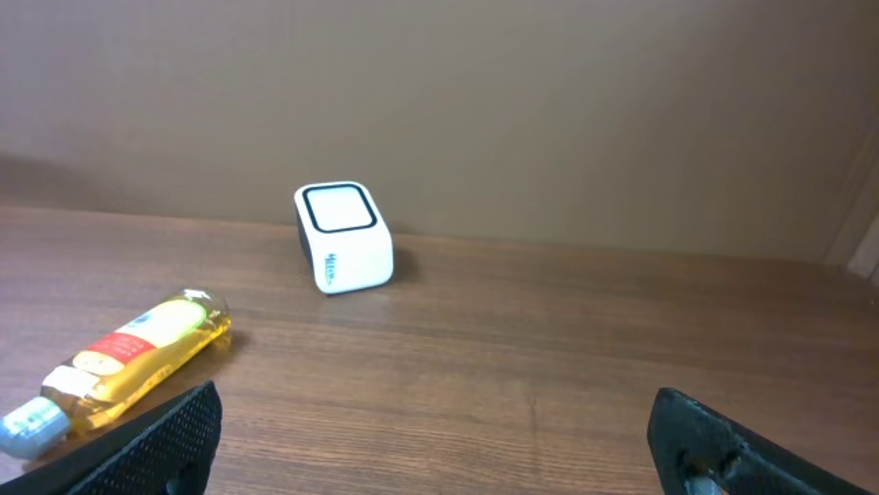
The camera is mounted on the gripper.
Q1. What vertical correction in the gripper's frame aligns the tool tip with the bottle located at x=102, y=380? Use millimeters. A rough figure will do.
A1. It's 137 mm down.

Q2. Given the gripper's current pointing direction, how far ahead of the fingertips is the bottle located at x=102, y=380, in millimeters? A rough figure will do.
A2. 162 mm ahead.

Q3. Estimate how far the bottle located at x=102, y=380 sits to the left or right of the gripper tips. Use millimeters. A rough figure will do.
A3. 228 mm to the left or so.

